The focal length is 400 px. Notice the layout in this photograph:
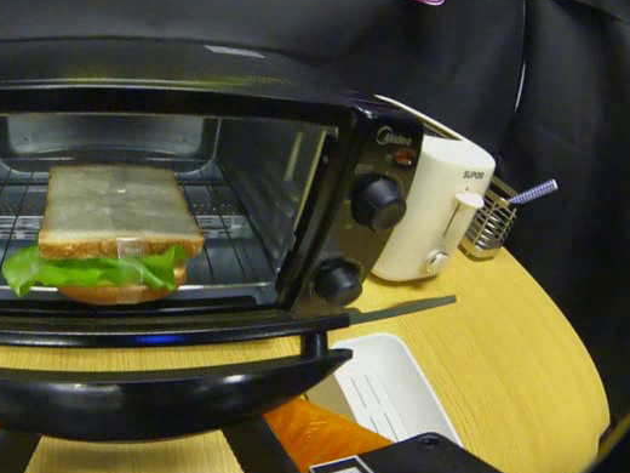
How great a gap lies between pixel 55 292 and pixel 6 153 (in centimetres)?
21.6

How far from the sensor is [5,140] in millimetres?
274

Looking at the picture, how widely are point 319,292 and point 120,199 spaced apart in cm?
14.6

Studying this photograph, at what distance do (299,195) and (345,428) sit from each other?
0.510 feet

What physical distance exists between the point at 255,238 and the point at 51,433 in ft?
0.740

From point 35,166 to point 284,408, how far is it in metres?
0.341

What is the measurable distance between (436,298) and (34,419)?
0.367m

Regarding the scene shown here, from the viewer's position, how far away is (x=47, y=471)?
13.6 centimetres

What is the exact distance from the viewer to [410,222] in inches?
13.36

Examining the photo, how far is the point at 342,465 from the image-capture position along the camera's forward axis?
0.081 meters

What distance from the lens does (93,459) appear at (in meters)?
0.156

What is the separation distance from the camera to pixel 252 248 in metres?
0.281

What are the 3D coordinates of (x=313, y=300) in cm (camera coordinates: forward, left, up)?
(26.5, -0.1, -4.9)

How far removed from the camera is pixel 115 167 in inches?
9.67

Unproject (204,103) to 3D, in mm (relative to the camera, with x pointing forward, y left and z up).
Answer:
(156, 45, 66)

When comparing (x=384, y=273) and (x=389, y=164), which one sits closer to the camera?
(x=389, y=164)

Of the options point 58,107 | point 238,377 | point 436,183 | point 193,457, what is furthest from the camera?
point 436,183

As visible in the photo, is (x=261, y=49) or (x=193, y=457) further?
(x=261, y=49)

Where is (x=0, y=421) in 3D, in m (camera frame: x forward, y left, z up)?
(0.066, 0.074, -0.059)

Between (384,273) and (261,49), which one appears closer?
(384,273)

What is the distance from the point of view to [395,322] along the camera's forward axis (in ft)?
1.098

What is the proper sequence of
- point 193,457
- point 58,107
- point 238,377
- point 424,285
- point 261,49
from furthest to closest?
point 261,49
point 424,285
point 193,457
point 58,107
point 238,377

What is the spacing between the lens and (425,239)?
1.148ft
